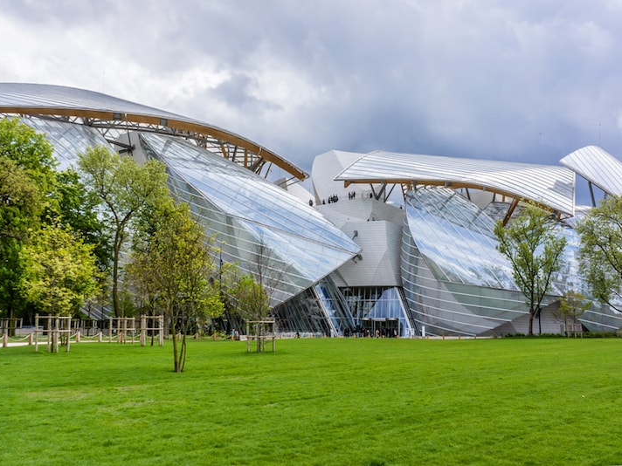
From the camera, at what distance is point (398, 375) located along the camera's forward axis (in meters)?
16.0

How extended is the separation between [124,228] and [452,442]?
40.1 metres

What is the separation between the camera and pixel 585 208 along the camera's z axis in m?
57.6

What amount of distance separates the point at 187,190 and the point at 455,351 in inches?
1238

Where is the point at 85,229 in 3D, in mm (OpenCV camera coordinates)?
(-16863, -293, 42849)

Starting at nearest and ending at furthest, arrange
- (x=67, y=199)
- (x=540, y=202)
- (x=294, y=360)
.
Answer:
1. (x=294, y=360)
2. (x=67, y=199)
3. (x=540, y=202)

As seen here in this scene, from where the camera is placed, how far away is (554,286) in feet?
158

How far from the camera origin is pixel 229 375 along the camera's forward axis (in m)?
16.5

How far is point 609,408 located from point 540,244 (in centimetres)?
4071

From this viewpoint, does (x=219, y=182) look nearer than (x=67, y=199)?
No

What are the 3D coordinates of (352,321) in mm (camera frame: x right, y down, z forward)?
(4077, 8711, 56158)

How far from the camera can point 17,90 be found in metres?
53.5

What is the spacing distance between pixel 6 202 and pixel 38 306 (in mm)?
5993

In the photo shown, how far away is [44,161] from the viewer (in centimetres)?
3760

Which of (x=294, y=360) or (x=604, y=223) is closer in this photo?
(x=294, y=360)

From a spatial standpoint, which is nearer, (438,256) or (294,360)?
(294,360)

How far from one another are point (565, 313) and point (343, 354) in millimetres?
27995

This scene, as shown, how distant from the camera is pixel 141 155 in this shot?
5513 centimetres

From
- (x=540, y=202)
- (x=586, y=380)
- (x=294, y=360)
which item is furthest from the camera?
(x=540, y=202)

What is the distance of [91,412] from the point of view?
1081 centimetres

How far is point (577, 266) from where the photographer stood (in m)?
49.5

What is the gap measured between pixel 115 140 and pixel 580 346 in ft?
154

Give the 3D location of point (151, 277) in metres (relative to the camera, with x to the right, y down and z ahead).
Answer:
(-6.85, 1.93, 24.65)
